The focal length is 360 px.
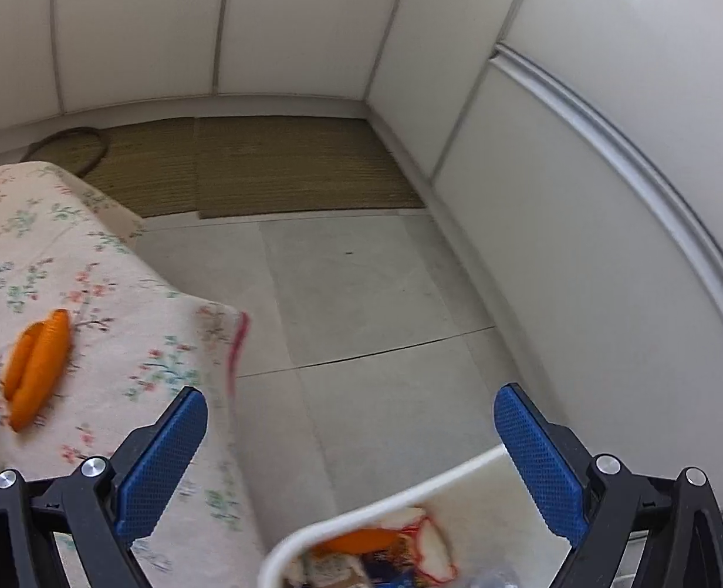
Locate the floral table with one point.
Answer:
[6,254]

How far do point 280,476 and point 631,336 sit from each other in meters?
0.472

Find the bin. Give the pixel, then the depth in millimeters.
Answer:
(299, 548), 154 millimeters

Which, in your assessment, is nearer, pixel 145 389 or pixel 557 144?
pixel 145 389

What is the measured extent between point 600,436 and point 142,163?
3.220 feet

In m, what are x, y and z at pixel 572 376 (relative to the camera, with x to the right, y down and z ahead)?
(0.300, 0.118, 0.443)

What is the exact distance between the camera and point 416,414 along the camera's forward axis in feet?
1.665

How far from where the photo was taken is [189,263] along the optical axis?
552 mm

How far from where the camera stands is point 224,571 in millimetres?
137

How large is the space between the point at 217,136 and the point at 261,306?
493 millimetres

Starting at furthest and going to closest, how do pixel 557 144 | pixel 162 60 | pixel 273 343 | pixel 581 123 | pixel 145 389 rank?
pixel 162 60
pixel 273 343
pixel 557 144
pixel 581 123
pixel 145 389

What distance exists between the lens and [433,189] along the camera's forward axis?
2.293 ft

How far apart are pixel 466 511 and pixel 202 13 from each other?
3.164 feet

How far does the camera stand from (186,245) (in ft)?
1.866

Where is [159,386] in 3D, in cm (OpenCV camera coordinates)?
(-12.0, 5.5, 18.7)

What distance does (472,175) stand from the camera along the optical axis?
0.587m

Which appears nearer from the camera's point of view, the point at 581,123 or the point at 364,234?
the point at 581,123

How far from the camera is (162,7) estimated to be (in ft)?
1.612

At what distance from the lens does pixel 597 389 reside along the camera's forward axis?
1.321 ft
